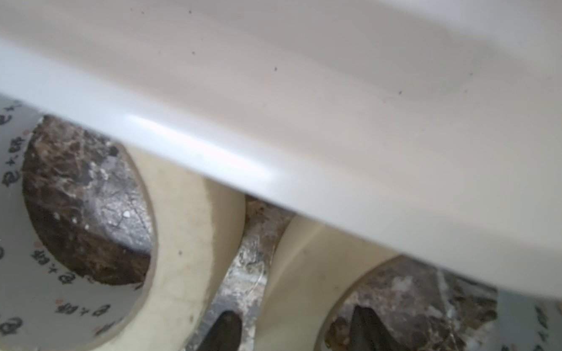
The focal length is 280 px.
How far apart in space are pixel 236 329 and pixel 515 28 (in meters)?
0.134

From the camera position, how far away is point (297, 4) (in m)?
0.098

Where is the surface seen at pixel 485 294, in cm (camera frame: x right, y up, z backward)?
(8.6, -4.6, -11.5)

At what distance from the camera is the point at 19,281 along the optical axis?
0.116 m

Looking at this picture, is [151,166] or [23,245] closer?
[151,166]

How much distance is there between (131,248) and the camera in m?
0.127

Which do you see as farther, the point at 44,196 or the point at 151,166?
the point at 44,196

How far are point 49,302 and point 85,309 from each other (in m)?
0.014

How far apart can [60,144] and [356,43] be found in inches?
4.86

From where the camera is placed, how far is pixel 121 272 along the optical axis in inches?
5.10

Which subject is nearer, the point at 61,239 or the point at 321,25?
the point at 321,25

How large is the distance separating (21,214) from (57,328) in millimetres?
51

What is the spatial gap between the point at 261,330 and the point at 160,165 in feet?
0.176

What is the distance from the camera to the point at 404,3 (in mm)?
94

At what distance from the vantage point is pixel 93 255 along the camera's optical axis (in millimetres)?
130

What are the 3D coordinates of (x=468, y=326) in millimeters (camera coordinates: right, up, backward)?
(80, -60, -119)

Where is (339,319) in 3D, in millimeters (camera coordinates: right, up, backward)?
(26, -58, -124)

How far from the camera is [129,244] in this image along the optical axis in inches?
4.99

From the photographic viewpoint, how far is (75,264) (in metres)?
0.131

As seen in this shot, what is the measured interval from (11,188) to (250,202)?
0.097 metres

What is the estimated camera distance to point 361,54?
0.098 m
